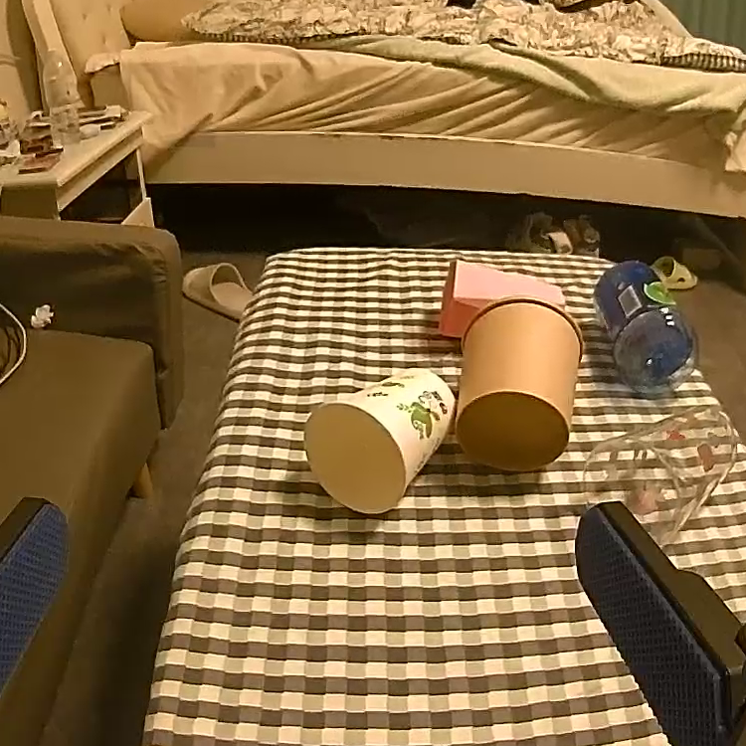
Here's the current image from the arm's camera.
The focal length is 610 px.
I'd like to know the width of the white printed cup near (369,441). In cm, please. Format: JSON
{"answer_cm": 5.9}
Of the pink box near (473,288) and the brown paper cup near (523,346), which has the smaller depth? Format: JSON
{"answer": "brown paper cup"}
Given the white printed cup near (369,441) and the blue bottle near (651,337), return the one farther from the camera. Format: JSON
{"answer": "blue bottle"}
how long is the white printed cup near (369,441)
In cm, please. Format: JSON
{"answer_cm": 9.0}
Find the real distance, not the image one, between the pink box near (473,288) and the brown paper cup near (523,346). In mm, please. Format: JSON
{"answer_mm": 106}
